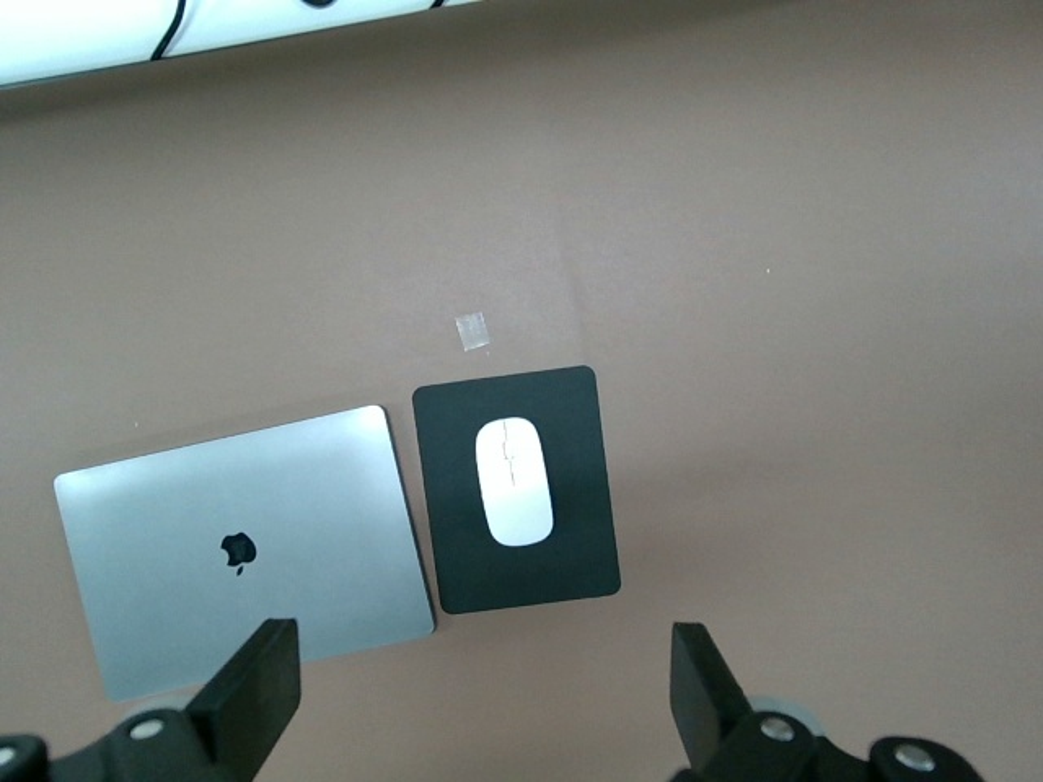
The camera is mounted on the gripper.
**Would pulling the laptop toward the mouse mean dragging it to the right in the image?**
Yes

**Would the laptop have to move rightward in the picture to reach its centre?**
Yes

